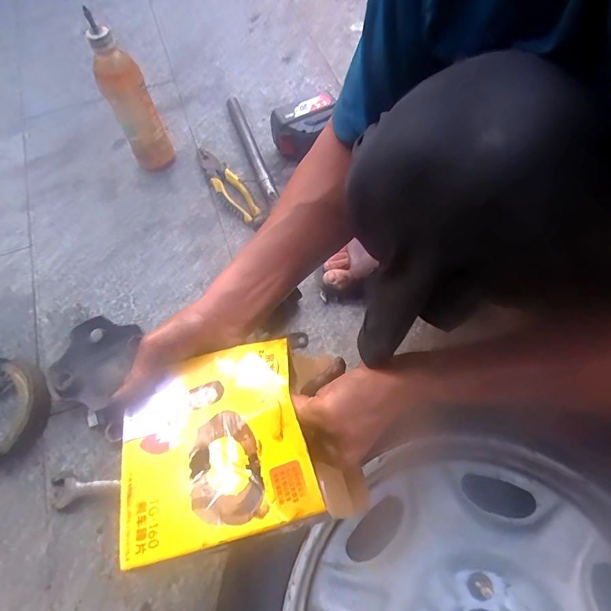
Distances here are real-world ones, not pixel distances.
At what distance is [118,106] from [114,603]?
623 millimetres

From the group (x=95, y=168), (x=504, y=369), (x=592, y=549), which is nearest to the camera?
(x=504, y=369)

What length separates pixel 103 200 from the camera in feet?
2.20

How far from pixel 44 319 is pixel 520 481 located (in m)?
0.66

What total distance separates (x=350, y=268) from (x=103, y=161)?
0.49m

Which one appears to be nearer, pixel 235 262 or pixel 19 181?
pixel 235 262

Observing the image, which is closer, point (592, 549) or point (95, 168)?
point (592, 549)

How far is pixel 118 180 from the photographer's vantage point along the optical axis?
2.262ft

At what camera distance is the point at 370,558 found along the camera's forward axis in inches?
16.05

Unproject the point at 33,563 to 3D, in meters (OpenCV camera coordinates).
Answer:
(-0.312, 0.296, 0.458)

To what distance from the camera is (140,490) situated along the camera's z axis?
308 mm

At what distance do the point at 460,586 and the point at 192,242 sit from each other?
1.821 ft

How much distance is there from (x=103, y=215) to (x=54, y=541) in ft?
1.52

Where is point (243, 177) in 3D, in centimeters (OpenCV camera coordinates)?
(-10.5, -21.7, 67.8)

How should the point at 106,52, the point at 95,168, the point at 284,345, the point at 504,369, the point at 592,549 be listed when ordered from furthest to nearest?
1. the point at 95,168
2. the point at 106,52
3. the point at 592,549
4. the point at 284,345
5. the point at 504,369

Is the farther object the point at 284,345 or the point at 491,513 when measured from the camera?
the point at 491,513

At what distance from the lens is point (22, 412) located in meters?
0.52

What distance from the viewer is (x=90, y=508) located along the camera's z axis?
0.47m

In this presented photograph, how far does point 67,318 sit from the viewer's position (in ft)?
1.92

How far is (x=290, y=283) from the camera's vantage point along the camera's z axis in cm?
38.3

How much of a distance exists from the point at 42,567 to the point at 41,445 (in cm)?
13.5

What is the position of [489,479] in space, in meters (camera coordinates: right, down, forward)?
(0.202, 0.190, 0.437)

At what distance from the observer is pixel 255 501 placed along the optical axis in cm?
29.0
